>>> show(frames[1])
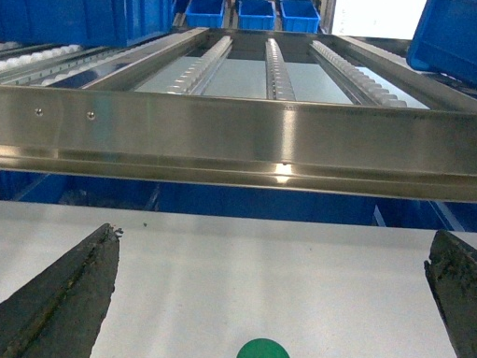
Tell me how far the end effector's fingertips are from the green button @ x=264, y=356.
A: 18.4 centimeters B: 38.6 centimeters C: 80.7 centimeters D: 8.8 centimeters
A: 18.4 centimeters
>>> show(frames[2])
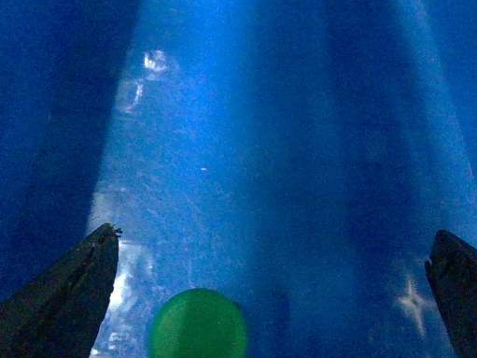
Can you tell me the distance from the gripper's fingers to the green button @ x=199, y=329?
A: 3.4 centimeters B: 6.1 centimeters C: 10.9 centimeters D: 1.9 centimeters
B: 6.1 centimeters
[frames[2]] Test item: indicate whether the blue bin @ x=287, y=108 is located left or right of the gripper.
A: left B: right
B: right
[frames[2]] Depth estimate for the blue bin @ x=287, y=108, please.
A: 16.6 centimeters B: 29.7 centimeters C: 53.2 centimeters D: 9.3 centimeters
B: 29.7 centimeters
